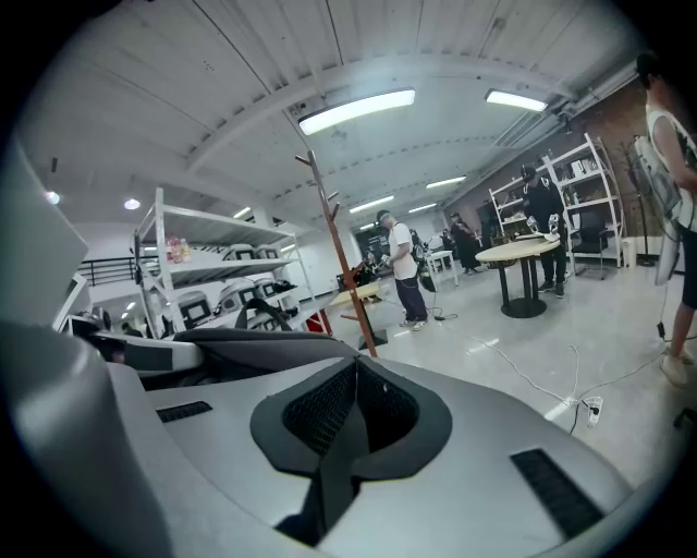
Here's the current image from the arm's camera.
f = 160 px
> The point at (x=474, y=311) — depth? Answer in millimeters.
The point at (x=474, y=311) sits about 1882 millimeters away.
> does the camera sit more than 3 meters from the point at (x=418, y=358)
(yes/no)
no
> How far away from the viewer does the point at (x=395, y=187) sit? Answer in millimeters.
About 4114 millimeters.
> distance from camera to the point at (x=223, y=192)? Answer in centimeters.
167.8 centimeters or so.
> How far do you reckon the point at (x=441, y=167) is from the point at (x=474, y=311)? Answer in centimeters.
My estimate is 355.9 centimeters.
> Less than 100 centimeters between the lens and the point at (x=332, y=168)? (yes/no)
no
